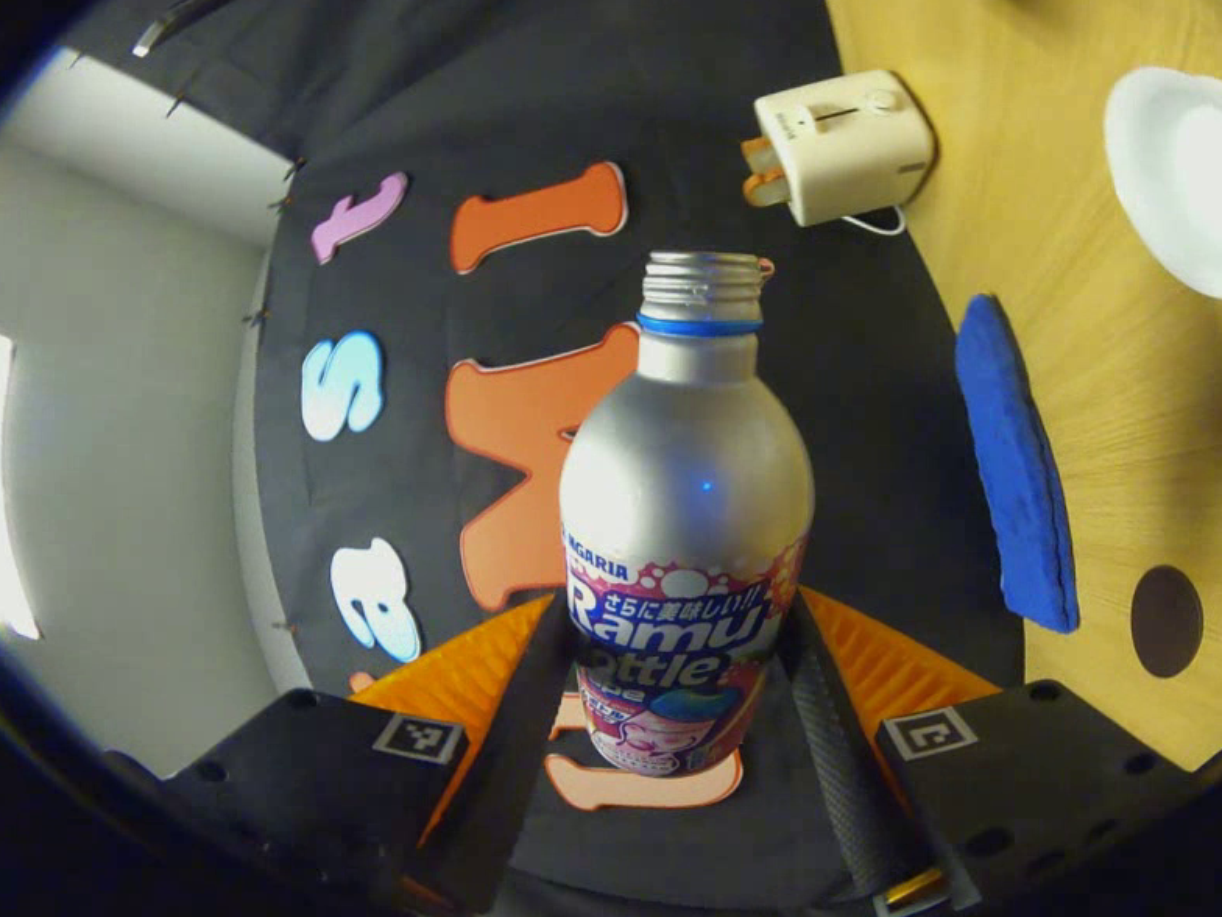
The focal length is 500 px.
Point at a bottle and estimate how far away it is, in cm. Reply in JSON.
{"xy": [689, 465], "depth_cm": 9.1}
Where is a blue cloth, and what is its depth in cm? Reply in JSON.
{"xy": [1009, 434], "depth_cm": 37.2}
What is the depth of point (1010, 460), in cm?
37.6
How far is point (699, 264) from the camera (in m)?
0.093
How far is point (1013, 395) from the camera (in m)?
0.363
